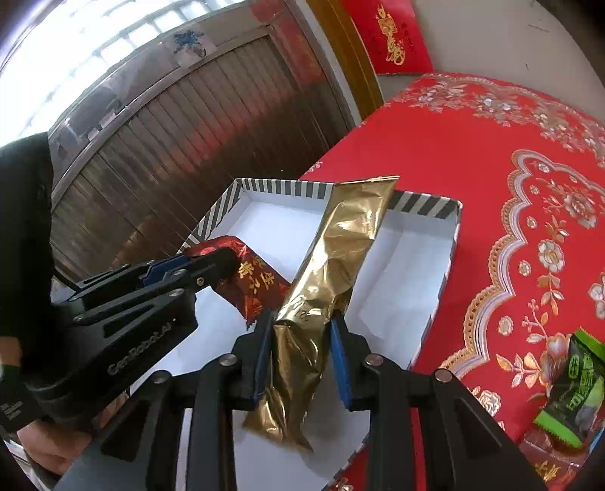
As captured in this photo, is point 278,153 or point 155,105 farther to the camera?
point 278,153

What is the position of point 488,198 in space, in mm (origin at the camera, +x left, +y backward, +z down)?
(-156, -142, -47)

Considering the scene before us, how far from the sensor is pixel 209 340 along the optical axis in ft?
0.589

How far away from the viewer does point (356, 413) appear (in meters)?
0.105

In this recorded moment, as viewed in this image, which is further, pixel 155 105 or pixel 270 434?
pixel 155 105

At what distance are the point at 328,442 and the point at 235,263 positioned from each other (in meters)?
0.126

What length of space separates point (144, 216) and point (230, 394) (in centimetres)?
38.9

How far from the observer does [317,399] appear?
120 mm

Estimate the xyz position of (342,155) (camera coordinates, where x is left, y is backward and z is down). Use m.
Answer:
(-0.050, -0.258, -0.119)

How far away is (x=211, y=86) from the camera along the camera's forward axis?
0.316 metres

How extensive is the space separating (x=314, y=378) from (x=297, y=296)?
4.3 centimetres

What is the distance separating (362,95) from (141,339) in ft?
2.161

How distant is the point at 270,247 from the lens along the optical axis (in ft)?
0.693

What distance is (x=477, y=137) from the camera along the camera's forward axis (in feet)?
0.597

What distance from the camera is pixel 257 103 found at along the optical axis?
1.272ft

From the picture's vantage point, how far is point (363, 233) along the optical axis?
0.121 m

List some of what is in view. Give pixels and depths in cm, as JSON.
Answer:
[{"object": "gold pkt", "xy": [340, 257], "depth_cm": 11.9}]

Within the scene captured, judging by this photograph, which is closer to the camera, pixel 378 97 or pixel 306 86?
pixel 306 86
